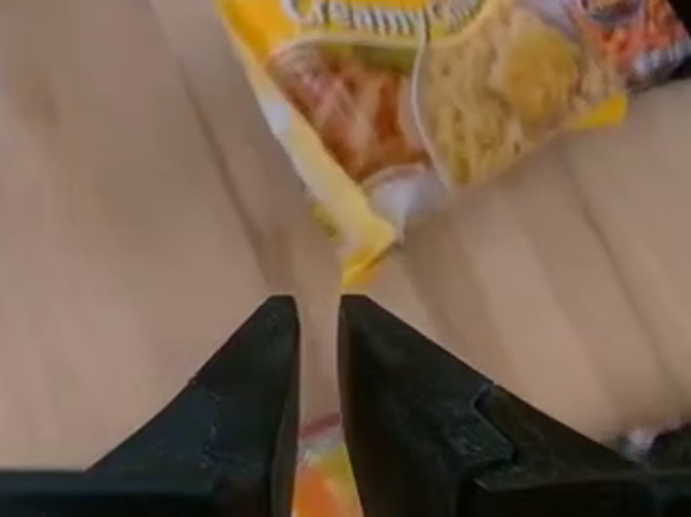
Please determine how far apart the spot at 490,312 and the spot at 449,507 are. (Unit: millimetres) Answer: approx 194mm
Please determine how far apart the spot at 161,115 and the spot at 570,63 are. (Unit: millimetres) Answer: approx 141mm
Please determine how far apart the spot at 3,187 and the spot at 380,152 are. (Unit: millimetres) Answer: approx 152mm
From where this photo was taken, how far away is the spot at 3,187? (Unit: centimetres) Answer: I'd say 23.8cm.
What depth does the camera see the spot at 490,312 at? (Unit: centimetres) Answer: Maybe 25.5cm.
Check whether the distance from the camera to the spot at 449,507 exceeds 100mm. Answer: No
